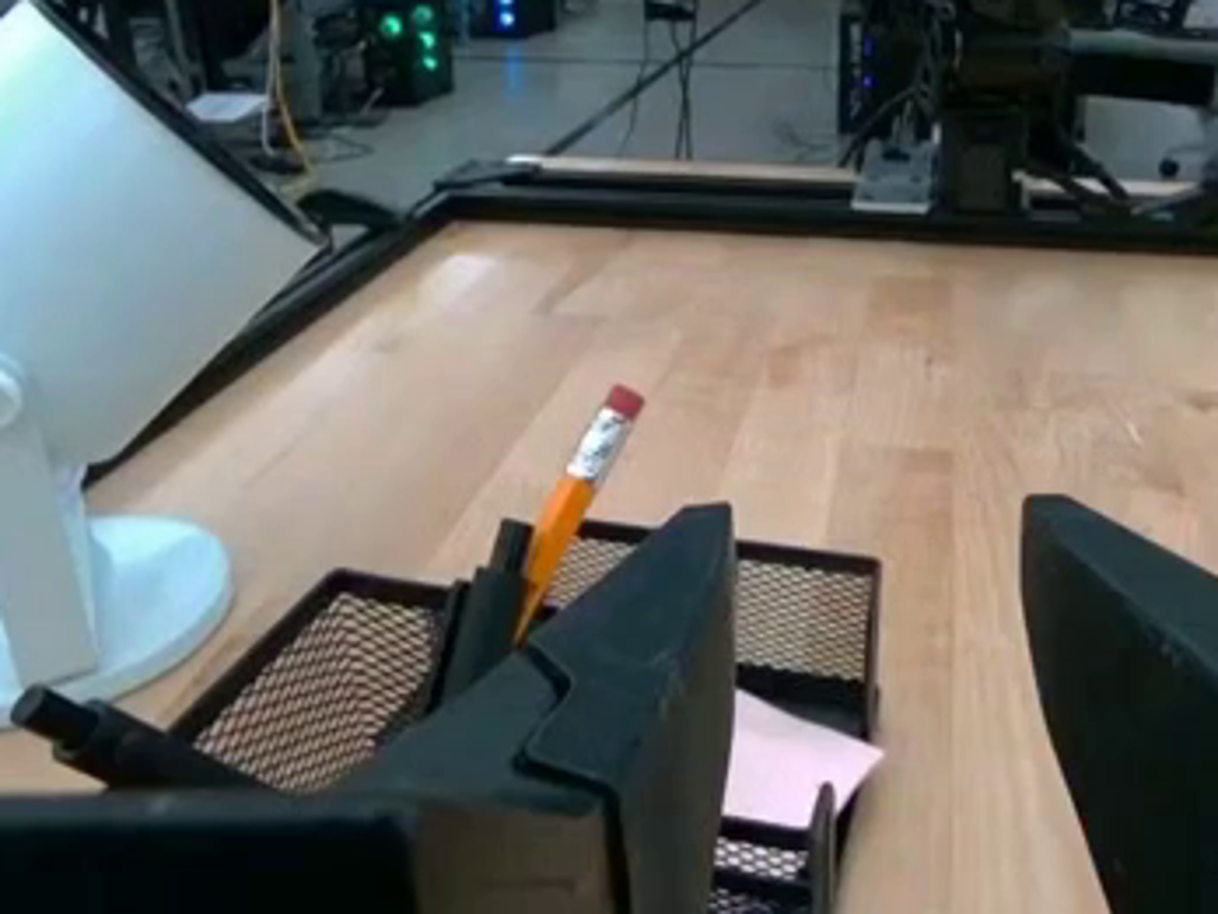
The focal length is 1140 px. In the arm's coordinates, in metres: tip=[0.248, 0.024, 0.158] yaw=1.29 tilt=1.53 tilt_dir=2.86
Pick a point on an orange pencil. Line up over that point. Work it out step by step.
Orange pencil: pixel (575, 485)
Where the gripper would land: below the picture
Error right in the picture ≈ -0.045 m
Error up in the picture ≈ 0.091 m
Picture right, in the arm's axes = (cos(yaw), sin(yaw)) = (cos(1.29), sin(1.29)) = (0.277, 0.961)
Picture up, in the arm's axes = (-sin(yaw), cos(yaw)) = (-0.961, 0.277)
Move = error right · picture right + error up · picture up = -0.045 · (0.277, 0.961) + 0.091 · (-0.961, 0.277) = (-0.100, -0.018) m
New position = tip + move = (0.248, 0.024) + (-0.100, -0.018) = (0.148, 0.006) m
Distance to move = √((-0.100)² + (-0.018)²) = 0.102 m
Lined up to begin with (within 0.02 m)? 0.102 ≥ 0.02, so no
